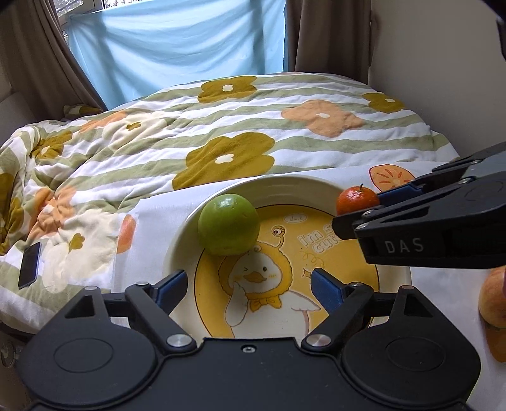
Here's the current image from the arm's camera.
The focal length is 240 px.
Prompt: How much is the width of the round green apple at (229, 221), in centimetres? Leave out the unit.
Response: 5.0

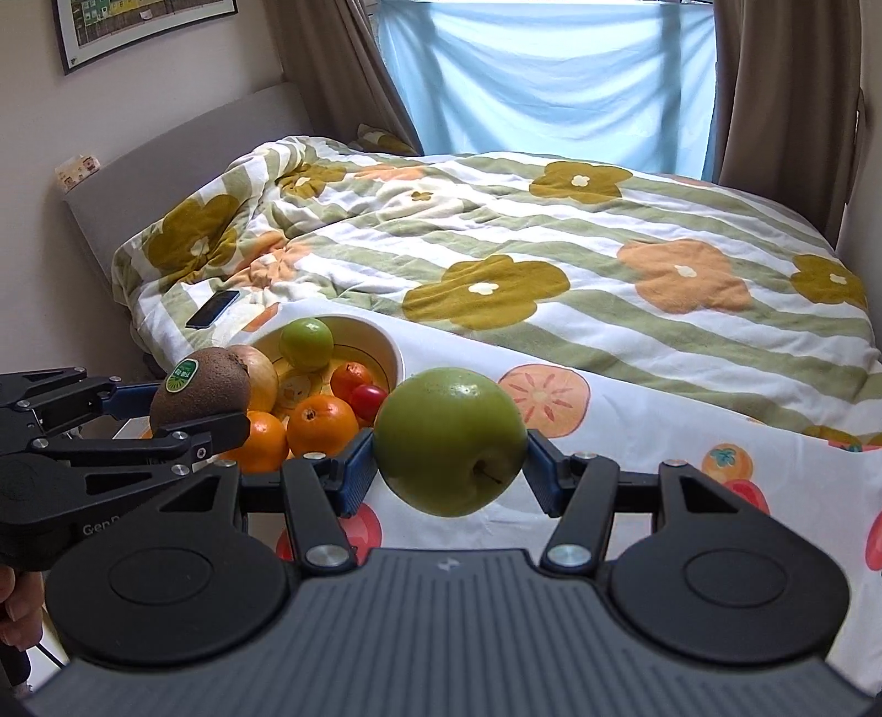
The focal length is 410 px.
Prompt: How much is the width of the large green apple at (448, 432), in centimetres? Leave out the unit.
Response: 4.6

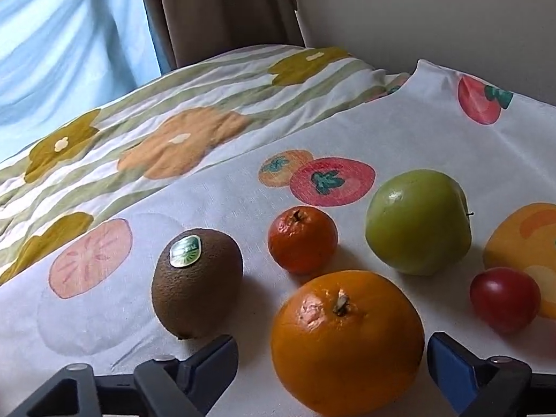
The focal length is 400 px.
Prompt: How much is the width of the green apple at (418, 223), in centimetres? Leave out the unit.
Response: 5.1

